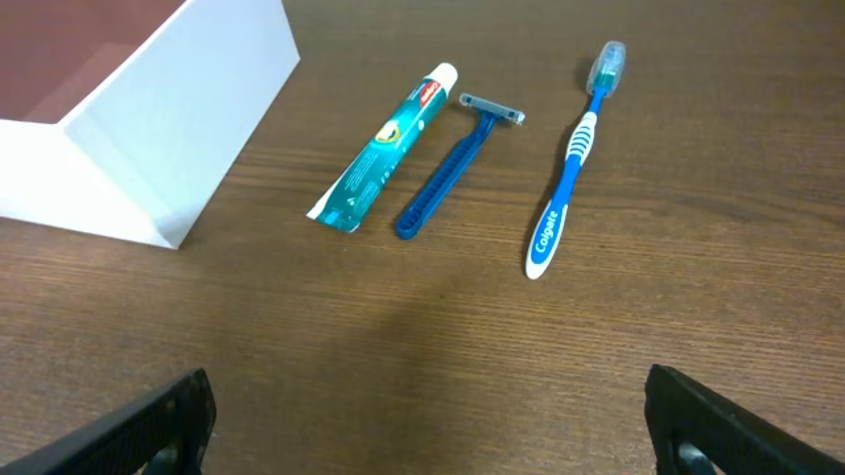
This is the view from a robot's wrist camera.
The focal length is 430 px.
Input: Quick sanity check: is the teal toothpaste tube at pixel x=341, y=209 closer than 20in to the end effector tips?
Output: yes
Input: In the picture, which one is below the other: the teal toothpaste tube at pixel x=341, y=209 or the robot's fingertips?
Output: the robot's fingertips
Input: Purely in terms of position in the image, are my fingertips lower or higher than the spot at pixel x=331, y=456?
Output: higher
